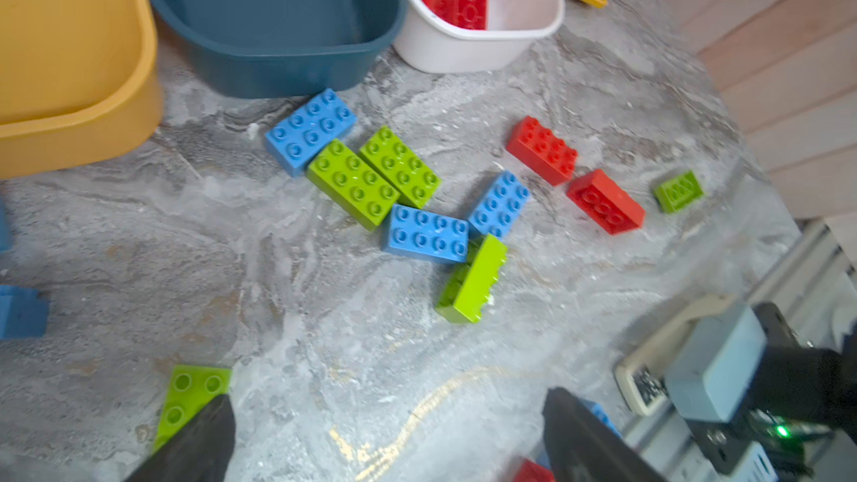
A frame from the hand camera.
Measured sideways from the fingers, the position of the red lego at column 535, row 147 is 14.1 centimeters right.
In the pointing direction, the distance still to close between the jaws and the blue lego at column 323, row 119 is 19.5 centimeters.
The lateral shift required before the jaws line up with the blue lego at column 323, row 119 is 4.6 centimeters left.
The gripper's remaining advance to be level with the green brick at column 340, row 172 is 17.5 centimeters.
The in-plane displacement between the gripper axis and the green brick at column 340, row 172 amounts to 3.3 centimeters left and 0.3 centimeters up.
In the gripper's camera frame, the direction toward the blue lego at column 323, row 119 is up.
